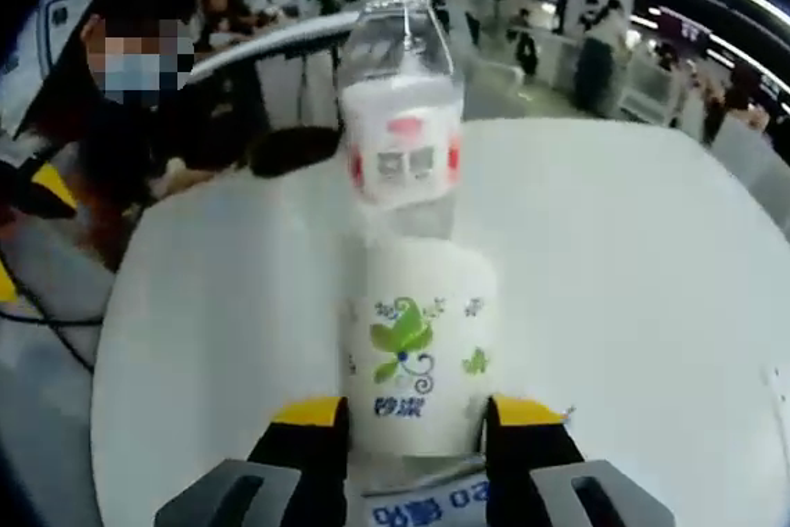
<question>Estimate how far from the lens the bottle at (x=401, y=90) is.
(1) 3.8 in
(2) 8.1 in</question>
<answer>(1) 3.8 in</answer>
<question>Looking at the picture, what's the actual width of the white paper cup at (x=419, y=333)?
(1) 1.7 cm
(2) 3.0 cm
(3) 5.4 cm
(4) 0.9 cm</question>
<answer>(3) 5.4 cm</answer>
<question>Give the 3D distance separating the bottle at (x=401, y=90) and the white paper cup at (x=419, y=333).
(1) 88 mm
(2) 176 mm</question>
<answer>(1) 88 mm</answer>
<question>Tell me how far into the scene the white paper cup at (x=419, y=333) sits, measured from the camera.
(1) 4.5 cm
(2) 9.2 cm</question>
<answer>(2) 9.2 cm</answer>
